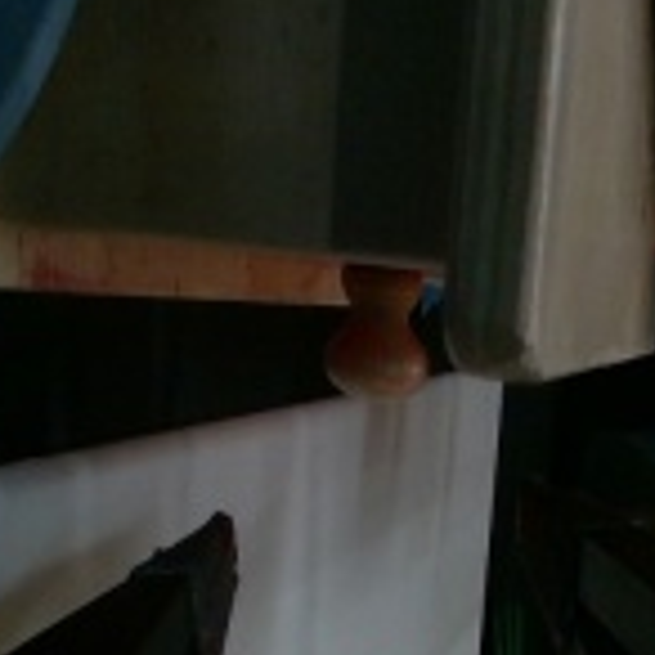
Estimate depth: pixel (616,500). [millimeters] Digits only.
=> 522
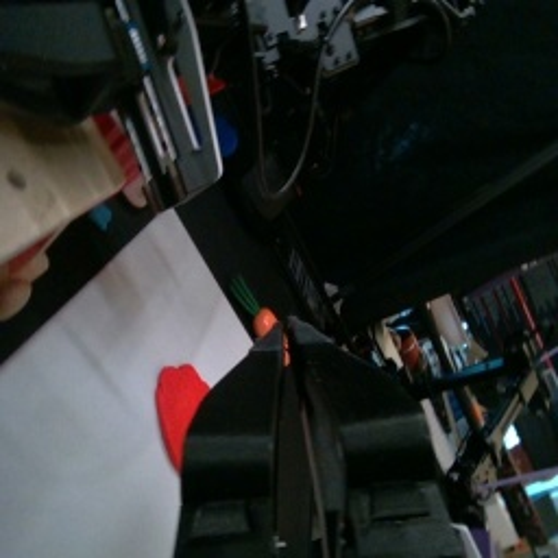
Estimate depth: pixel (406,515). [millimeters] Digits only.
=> 68
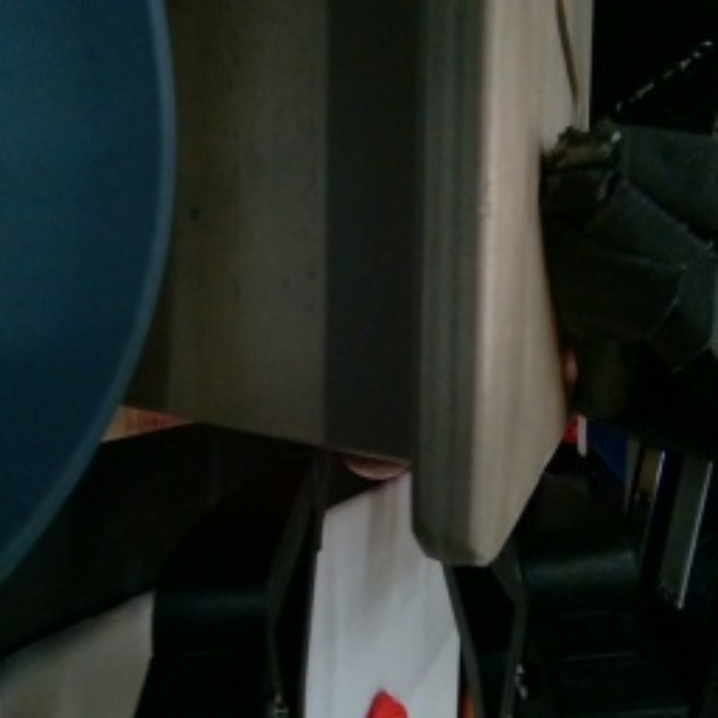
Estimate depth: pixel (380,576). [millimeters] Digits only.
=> 259
